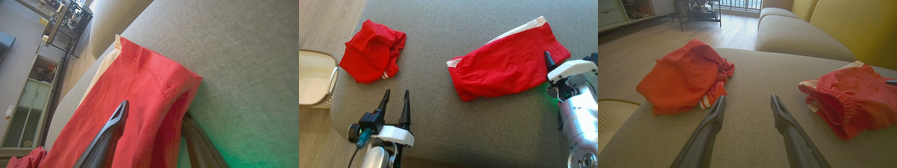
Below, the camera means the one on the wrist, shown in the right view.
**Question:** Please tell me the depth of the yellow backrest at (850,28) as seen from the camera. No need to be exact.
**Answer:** The depth is 736 mm.

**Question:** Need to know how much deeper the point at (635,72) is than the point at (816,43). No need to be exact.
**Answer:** Depth difference is 276 mm.

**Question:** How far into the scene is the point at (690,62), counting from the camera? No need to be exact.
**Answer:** About 202 mm from the camera.

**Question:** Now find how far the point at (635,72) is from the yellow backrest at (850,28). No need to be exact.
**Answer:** approx 1661 mm

